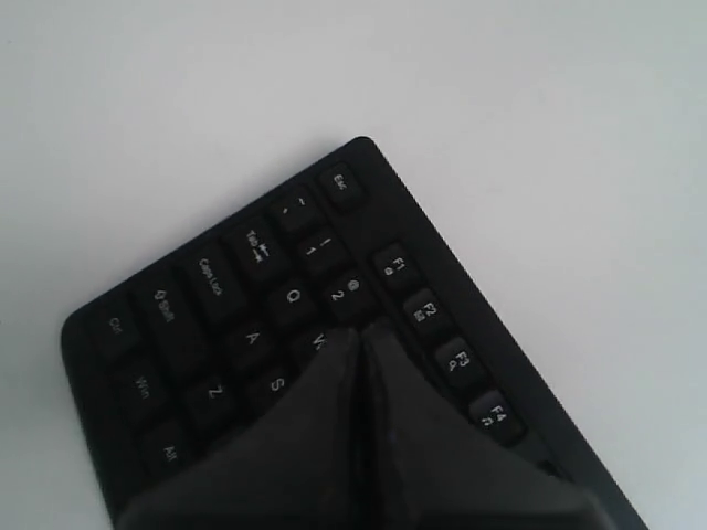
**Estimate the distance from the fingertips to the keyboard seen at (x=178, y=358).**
9.4 centimeters

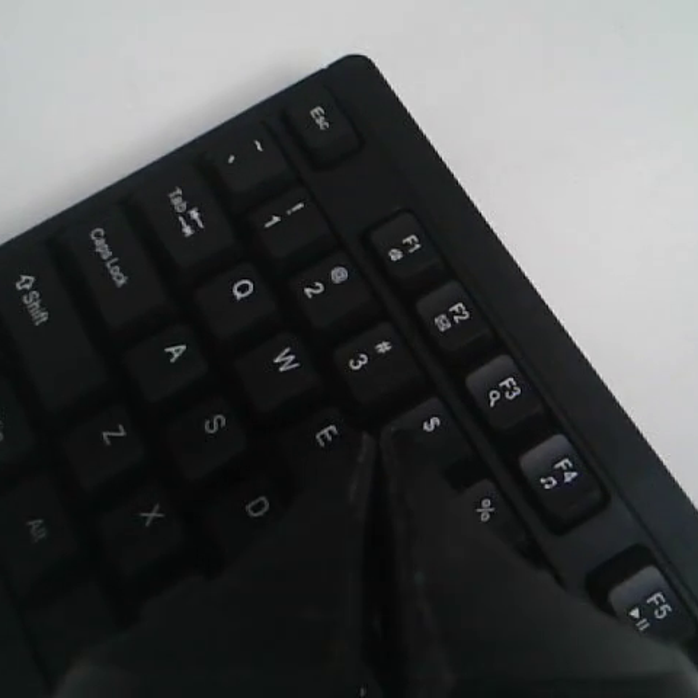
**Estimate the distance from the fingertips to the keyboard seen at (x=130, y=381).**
6.6 centimeters

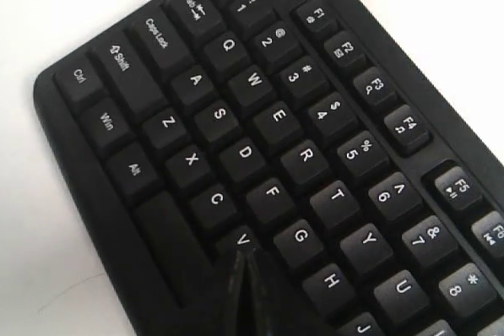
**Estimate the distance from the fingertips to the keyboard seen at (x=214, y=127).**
7.4 centimeters

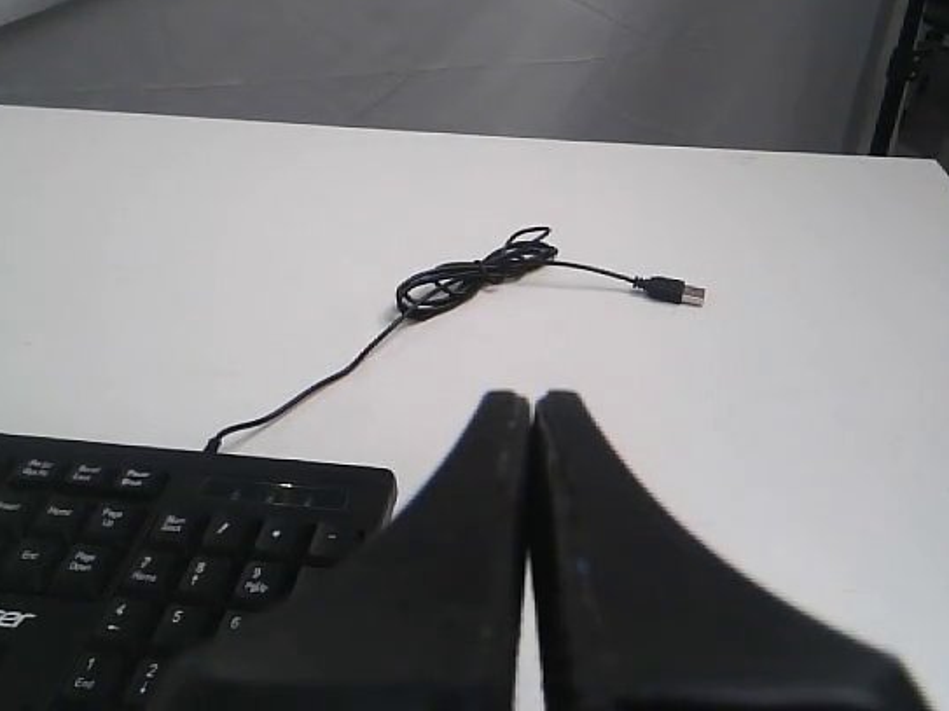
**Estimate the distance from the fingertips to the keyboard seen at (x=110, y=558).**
24.2 centimeters

